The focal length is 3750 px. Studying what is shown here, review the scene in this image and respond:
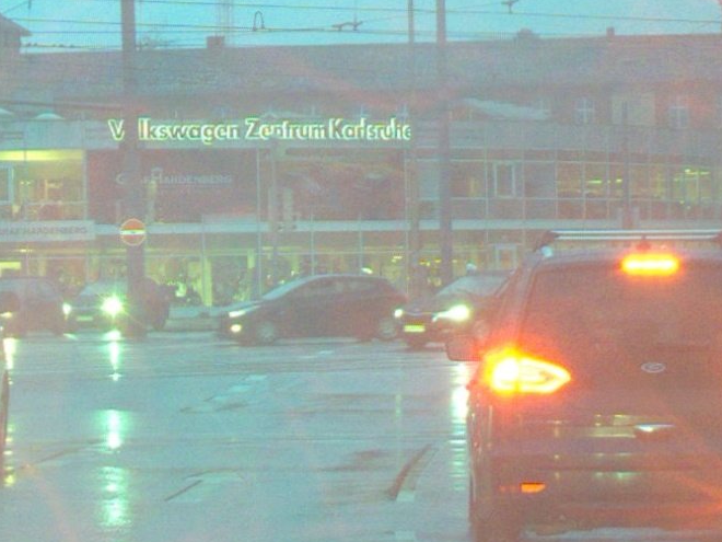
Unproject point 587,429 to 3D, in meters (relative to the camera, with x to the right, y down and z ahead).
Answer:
(1.17, 0.81, 19.44)

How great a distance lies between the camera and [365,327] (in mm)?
19445

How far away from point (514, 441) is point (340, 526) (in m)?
1.01

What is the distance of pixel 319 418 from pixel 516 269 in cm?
128

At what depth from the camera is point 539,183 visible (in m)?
19.4

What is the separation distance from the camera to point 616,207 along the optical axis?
63.7ft

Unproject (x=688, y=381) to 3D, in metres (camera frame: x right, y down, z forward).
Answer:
(1.69, 0.57, 19.42)

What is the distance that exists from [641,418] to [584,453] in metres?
0.35

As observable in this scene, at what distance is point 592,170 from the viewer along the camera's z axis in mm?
19386

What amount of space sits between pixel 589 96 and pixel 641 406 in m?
1.61

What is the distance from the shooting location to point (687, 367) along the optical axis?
766 inches

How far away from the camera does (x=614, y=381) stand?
19538 millimetres

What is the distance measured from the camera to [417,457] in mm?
19468

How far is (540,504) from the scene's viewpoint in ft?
63.8

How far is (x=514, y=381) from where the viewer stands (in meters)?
19.6

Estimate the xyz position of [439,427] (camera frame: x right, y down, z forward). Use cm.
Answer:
(40, 81, 1945)
